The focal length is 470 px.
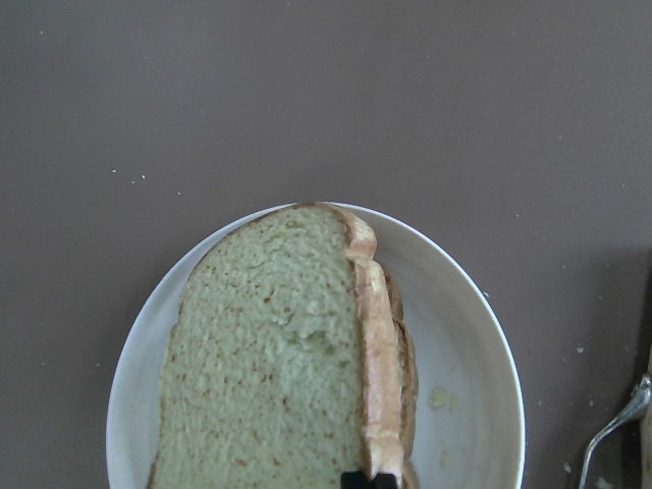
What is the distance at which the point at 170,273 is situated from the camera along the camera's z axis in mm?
263

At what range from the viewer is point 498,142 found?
9.90 inches

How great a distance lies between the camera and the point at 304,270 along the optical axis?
201mm

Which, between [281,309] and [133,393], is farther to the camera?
[133,393]

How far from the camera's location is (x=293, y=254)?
8.15 inches

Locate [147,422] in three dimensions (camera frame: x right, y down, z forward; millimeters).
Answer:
(-99, 99, 259)

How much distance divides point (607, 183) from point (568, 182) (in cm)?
1.7

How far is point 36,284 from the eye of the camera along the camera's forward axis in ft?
1.083

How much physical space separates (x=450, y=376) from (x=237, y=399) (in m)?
0.097

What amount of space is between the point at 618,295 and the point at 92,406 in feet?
0.960

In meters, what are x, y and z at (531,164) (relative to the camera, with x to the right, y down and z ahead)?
(0.105, -0.040, 0.242)

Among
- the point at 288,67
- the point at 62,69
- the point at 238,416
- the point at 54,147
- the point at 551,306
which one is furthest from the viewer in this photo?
the point at 62,69

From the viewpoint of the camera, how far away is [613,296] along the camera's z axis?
0.211 m

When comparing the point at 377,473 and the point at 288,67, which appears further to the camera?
the point at 288,67

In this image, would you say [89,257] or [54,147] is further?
[54,147]

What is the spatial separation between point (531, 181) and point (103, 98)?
317 millimetres

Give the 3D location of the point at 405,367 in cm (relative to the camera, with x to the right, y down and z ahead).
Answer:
(3.5, 5.6, 21.1)

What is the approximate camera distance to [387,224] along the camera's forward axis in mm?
230

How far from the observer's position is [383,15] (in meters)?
0.303

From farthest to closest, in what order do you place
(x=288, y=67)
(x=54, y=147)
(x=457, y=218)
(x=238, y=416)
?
(x=54, y=147) > (x=288, y=67) > (x=457, y=218) > (x=238, y=416)

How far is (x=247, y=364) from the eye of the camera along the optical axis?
19.8 cm

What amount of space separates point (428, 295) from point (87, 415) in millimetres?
217

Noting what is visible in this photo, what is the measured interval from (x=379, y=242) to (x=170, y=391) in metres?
0.121
